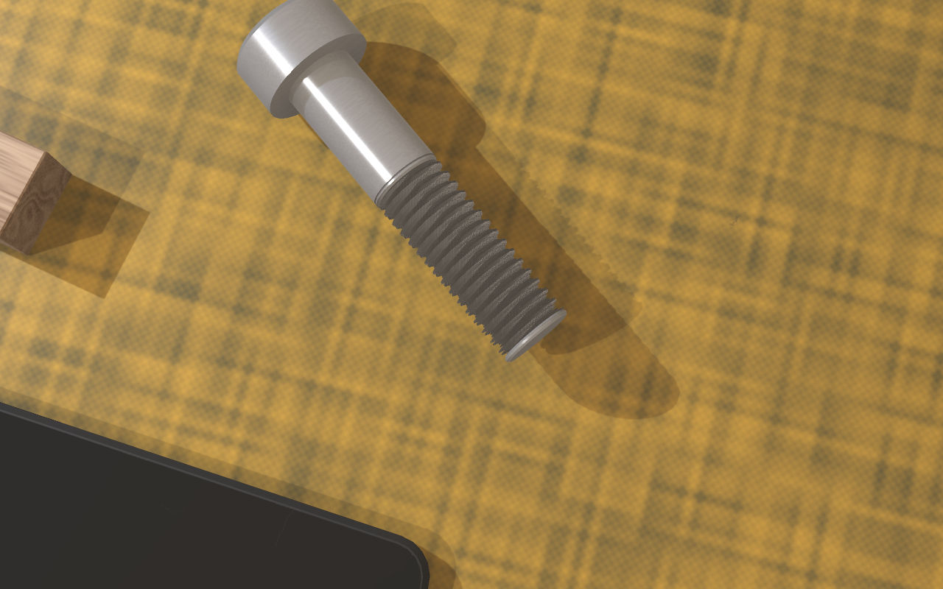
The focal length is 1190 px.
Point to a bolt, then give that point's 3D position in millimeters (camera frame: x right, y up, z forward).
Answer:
(393,165), at (-19, 32, 292)

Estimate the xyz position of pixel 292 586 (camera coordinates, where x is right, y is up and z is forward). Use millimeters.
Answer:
(-43, -71, 289)

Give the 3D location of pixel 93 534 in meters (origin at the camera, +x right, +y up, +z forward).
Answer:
(-0.092, -0.059, 0.291)

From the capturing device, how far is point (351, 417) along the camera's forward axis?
1.001ft

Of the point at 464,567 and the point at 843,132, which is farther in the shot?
the point at 843,132

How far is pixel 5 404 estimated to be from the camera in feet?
0.979

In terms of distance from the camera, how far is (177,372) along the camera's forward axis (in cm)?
30.7

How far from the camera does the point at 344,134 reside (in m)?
0.295

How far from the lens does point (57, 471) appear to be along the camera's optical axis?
0.294m

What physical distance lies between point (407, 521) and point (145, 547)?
0.064 m

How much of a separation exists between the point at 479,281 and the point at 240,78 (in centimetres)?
9.1

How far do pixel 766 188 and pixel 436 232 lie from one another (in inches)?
3.60

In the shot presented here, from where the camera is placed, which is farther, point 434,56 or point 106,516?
point 434,56

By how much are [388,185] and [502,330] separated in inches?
1.78

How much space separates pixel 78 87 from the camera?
12.65 inches

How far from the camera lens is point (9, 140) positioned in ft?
0.975

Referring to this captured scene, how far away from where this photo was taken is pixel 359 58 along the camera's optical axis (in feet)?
1.031
